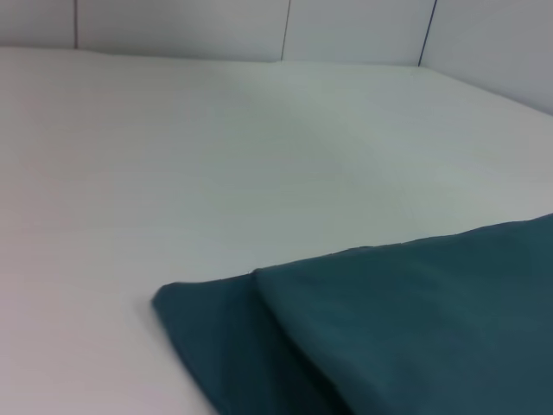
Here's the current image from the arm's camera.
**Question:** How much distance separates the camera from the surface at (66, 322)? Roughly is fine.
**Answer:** 313 millimeters

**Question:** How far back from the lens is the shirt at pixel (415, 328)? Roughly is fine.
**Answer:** 351 millimeters

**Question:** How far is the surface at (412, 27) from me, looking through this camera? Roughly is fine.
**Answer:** 1223 millimeters

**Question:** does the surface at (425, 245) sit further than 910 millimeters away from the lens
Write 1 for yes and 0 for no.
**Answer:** 0

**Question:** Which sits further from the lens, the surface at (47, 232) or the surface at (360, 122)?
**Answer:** The surface at (360, 122)

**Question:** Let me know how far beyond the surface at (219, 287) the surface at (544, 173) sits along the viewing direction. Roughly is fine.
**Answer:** 340 millimeters

